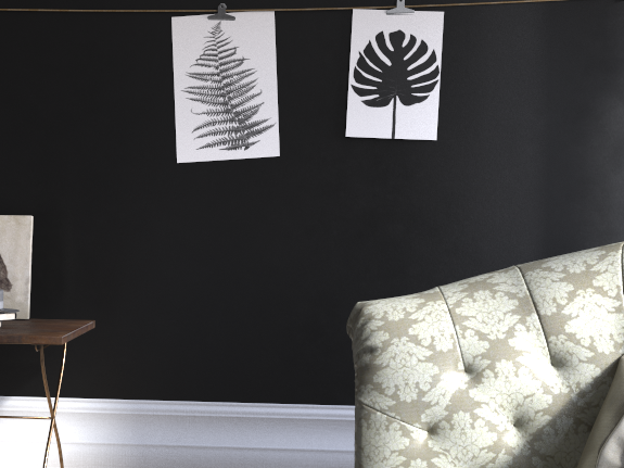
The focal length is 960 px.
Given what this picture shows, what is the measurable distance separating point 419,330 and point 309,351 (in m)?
1.86

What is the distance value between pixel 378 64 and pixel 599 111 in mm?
991

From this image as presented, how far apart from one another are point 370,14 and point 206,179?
103 cm

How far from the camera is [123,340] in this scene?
4.33 metres

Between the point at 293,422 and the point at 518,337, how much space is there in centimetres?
202

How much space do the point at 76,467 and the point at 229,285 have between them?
1.08 m

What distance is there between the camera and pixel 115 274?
432cm

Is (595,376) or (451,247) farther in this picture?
(451,247)

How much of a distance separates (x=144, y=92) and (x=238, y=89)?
0.42 m

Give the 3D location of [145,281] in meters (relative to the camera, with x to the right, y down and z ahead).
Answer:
(-0.75, 0.22, 4.32)

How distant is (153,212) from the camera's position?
4.31 m

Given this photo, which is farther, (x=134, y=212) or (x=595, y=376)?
(x=134, y=212)

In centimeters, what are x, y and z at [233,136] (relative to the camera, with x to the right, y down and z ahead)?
(-35, -44, 431)

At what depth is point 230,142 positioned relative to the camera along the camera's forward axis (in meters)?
4.31

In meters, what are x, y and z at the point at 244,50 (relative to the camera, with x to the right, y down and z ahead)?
(-0.30, -0.82, 4.30)

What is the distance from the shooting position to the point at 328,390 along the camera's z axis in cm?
434

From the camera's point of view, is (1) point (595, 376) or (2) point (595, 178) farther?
(2) point (595, 178)

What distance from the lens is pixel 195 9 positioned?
14.1 feet

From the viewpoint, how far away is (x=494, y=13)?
14.1ft

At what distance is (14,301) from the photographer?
13.1 feet

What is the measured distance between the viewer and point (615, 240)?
433 cm
